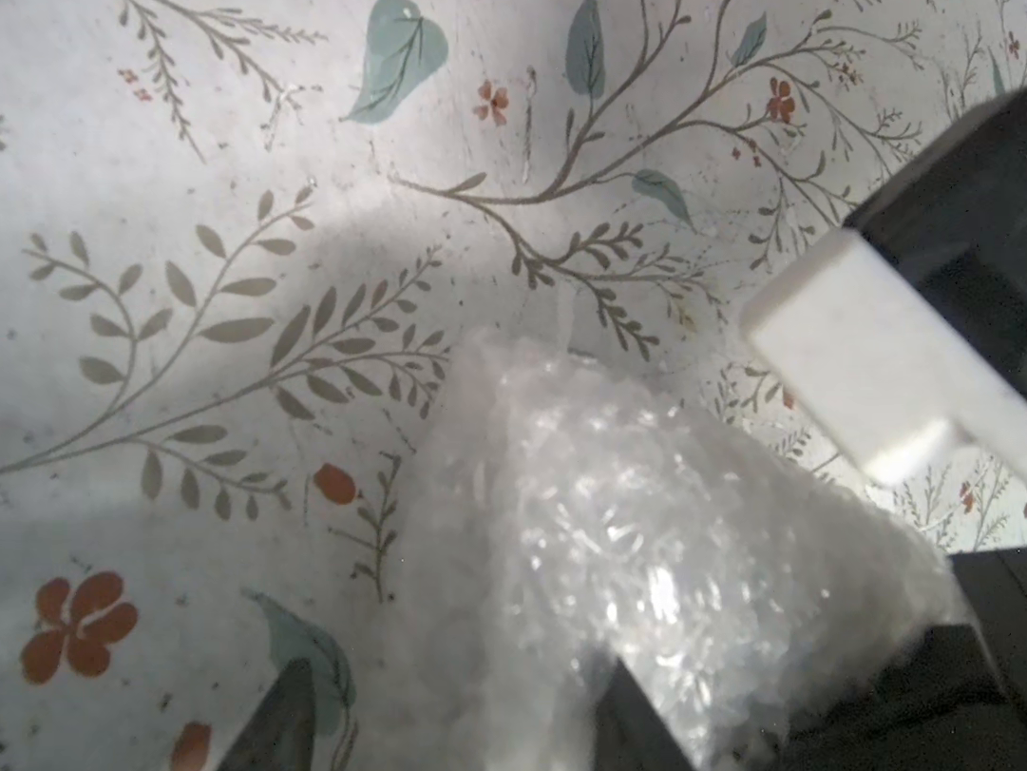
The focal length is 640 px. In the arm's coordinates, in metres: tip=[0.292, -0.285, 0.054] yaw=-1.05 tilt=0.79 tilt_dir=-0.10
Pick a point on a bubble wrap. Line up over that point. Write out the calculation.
Bubble wrap: pixel (609, 526)
Where the gripper would land: (347, 624)
Error right in the image ≈ 0.021 m
Error up in the image ≈ 0.023 m
Image right, in the arm's axes = (cos(yaw), sin(yaw)) = (cos(-1.05), sin(-1.05)) = (0.498, -0.867)
Image up, in the arm's axes = (-sin(yaw), cos(yaw)) = (0.867, 0.498)
Move = error right × image right + error up × image up = 0.021 × (0.498, -0.867) + 0.023 × (0.867, 0.498) = (0.030, -0.007) m
New position = tip + move = (0.292, -0.285) + (0.030, -0.007) = (0.322, -0.292) m
Length of the move = √(0.030² + (-0.007)²) = 0.031 m
Lined up already (within 0.02 m)? 0.031 ≥ 0.02, so no
